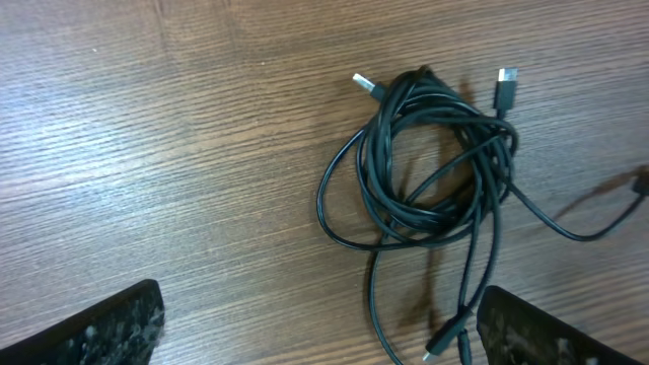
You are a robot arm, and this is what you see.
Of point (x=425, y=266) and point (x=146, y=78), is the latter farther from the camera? Nope.
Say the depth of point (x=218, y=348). 193 millimetres.
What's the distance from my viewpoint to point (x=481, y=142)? 183 millimetres.
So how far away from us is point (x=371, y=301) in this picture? 198 millimetres.
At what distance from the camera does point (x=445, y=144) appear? 199 millimetres.
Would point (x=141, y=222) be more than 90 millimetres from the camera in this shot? Yep.
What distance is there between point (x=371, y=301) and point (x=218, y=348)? 95 millimetres.
